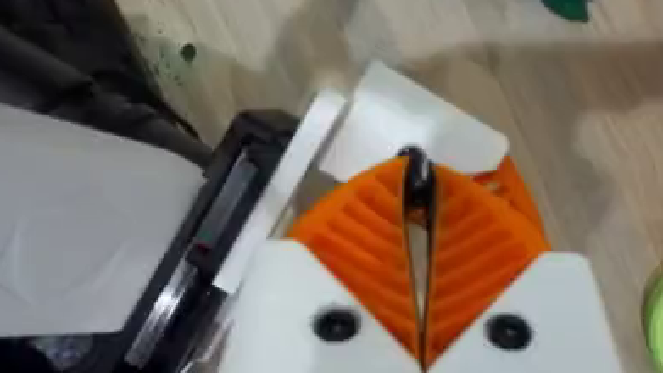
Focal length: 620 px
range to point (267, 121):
0.197 meters
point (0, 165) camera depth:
0.156 meters
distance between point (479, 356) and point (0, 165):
0.119 meters
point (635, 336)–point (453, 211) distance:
0.281 meters
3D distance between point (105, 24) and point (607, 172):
0.321 meters
